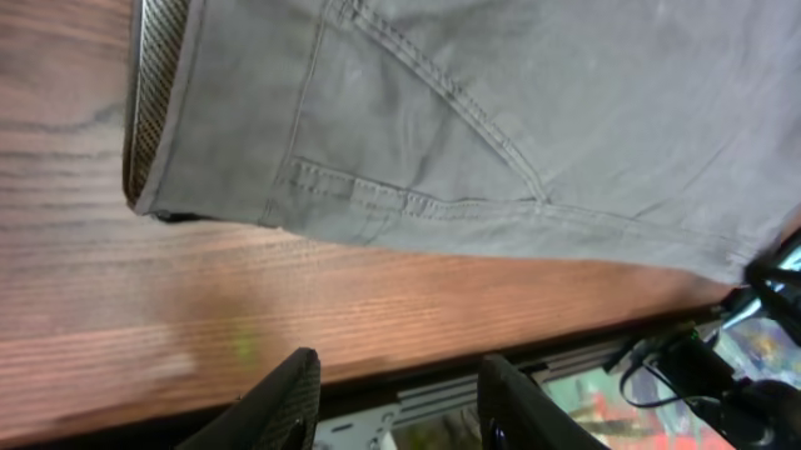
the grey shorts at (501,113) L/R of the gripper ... right
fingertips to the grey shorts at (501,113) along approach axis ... 13.0 cm
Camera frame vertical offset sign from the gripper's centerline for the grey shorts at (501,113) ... up
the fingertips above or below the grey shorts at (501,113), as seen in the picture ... below
